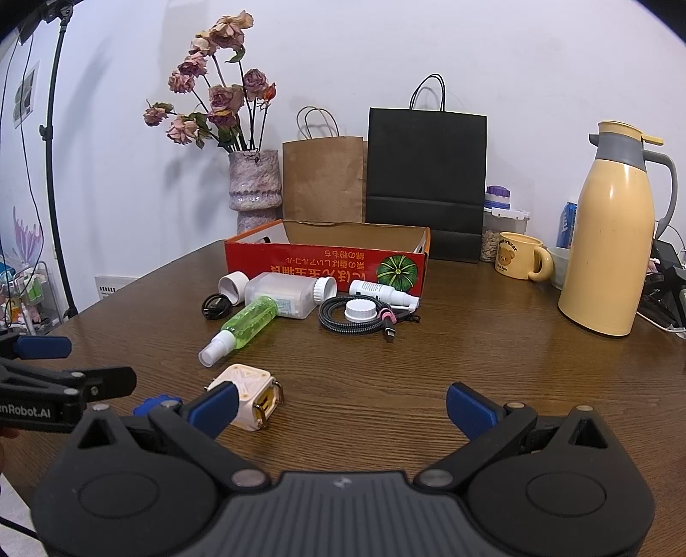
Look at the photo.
distance from camera to the surface at <232, 343> (mm):
312
the surface at <213, 258> distance from lens (mm):
684
distance camera to the surface at <215, 145> (mm):
784
